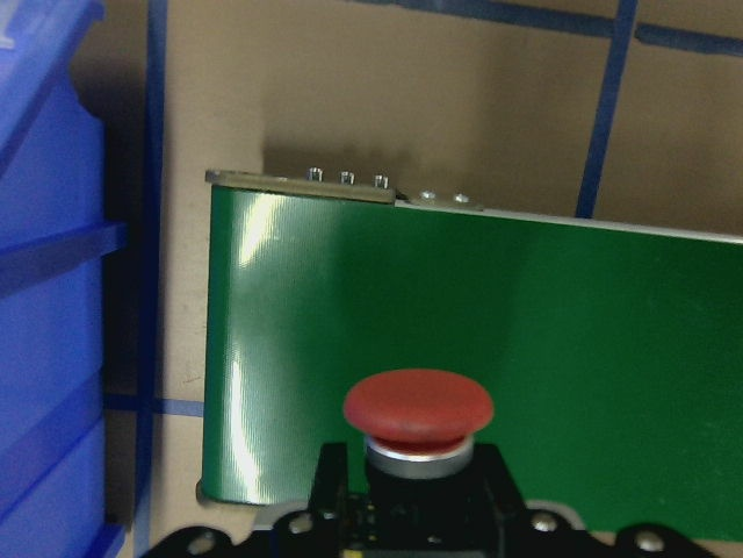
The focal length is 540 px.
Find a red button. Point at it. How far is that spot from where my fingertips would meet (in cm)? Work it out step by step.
Where the fingertips would meet: pixel (416, 474), depth ~ 16.0 cm
Red button: pixel (413, 409), depth ~ 13.0 cm
Forward = object depth - fingertip depth = 13.0 - 16.0 = -3.0 cm
Right of the fingertips ~ -0.3 cm
Down from the fingertips ~ -2.7 cm
Straight-line distance = sqrt(forward**2 + right**2 + down**2) = sqrt((-3.0)**2 + (-0.3)**2 + (-2.7)**2) = 4.0 cm
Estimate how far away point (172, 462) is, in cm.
33.5
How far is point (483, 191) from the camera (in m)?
0.299
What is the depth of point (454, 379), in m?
0.145
